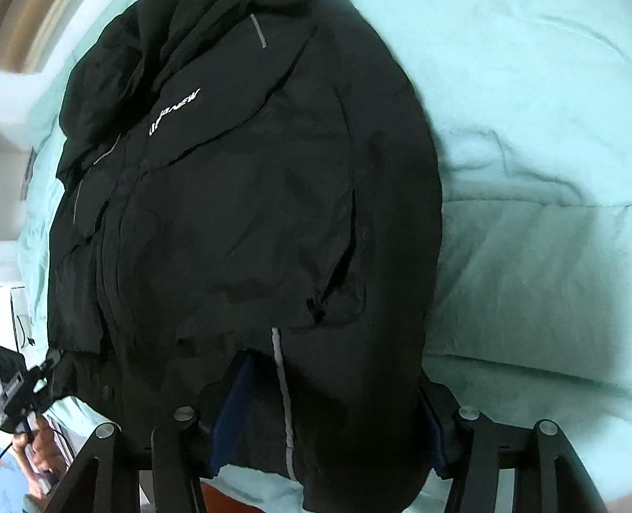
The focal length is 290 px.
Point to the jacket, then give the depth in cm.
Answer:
[241,181], 15.5 cm

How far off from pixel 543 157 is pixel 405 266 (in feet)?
0.271

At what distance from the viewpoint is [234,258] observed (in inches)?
5.81

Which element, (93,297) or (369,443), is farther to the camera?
(93,297)

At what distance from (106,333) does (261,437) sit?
21.9 cm

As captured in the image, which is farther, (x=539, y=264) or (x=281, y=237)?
(x=281, y=237)

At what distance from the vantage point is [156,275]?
0.592 feet

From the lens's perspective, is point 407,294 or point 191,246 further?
point 191,246

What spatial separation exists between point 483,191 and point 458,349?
2.81 inches

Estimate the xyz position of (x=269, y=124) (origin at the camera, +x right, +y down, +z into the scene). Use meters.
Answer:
(-0.027, -0.078, 0.154)

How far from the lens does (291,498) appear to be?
12.5 centimetres

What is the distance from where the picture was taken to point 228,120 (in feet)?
0.541

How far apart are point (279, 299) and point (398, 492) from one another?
9.8cm

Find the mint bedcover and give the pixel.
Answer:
(559, 158)

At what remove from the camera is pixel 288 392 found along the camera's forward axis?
11.0cm

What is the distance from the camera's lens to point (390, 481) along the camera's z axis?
7.9 cm

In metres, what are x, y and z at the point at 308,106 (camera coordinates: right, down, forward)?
(-0.005, -0.083, 0.143)

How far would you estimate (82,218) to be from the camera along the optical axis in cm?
26.4

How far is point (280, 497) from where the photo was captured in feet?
0.416
